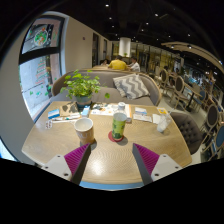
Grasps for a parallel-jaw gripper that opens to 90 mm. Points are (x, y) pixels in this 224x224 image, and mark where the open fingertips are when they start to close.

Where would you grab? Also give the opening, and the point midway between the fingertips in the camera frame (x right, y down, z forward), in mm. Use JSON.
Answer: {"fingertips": [[112, 112], [128, 108]], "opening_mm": 83, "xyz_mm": [37, -7, 384]}

